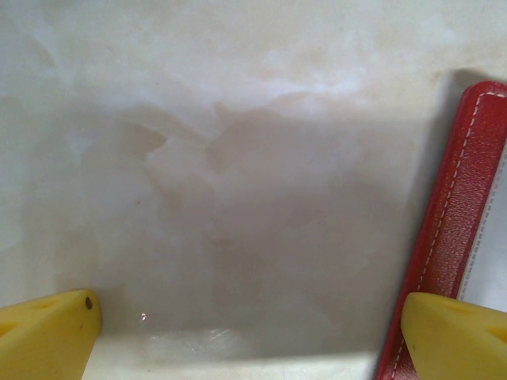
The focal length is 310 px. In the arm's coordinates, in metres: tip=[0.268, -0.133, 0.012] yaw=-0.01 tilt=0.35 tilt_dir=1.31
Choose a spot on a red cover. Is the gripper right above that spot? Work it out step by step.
Red cover: pixel (476, 144)
Going straight down, the gripper lands at: (250, 302)
Error right in the picture ≈ 0.061 m
Error up in the picture ≈ 0.048 m
Picture right, in the arm's axes = (cos(yaw), sin(yaw)) = (cos(-0.01), sin(-0.01)) = (1.000, -0.010)
Picture up, in the arm's axes = (-sin(yaw), cos(yaw)) = (0.010, 1.000)
Move = error right * picture right + error up * picture up = 0.061 * (1.000, -0.010) + 0.048 * (0.010, 1.000) = (0.061, 0.047) m
New position = tip + move = (0.268, -0.133) + (0.061, 0.047) = (0.329, -0.086) m
Length of the move = sqrt(0.061^2 + 0.047^2) = 0.077 m
Lined up (within 0.02 m)? 0.077 >= 0.02, so no
